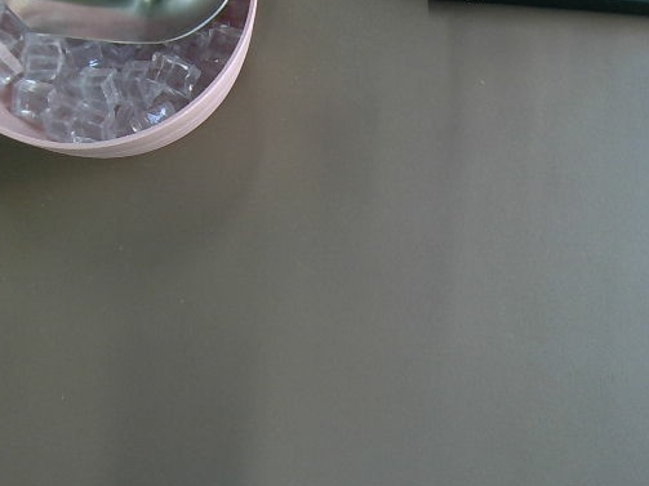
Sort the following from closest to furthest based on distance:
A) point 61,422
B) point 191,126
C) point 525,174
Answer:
1. point 191,126
2. point 61,422
3. point 525,174

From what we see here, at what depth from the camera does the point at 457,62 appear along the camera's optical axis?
44.2 centimetres

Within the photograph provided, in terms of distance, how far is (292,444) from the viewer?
1.286 feet

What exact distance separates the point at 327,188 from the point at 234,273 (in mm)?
89

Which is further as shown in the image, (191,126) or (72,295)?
(72,295)

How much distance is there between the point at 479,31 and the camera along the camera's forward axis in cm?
44.6

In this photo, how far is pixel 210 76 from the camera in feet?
1.233

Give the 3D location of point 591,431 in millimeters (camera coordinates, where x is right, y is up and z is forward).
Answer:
(178, -125, 394)

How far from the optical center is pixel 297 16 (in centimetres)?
44.8

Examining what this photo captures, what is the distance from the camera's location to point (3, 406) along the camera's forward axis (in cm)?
39.6

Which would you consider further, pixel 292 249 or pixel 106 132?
pixel 292 249

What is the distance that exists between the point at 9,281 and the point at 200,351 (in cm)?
14.2

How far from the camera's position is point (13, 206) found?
42.1 cm

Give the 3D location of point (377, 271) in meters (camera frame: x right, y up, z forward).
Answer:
(0.037, -0.020, 0.414)

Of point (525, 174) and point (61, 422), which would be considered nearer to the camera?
point (61, 422)

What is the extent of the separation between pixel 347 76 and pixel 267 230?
128mm

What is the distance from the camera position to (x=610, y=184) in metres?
0.424

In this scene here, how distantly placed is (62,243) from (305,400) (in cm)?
20.1

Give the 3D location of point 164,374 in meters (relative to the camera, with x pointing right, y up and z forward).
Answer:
(-0.108, -0.089, 0.401)

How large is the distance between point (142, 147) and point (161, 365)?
147 millimetres

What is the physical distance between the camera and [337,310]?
409 mm

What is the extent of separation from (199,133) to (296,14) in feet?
0.378

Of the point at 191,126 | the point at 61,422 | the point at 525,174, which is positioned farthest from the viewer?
the point at 525,174
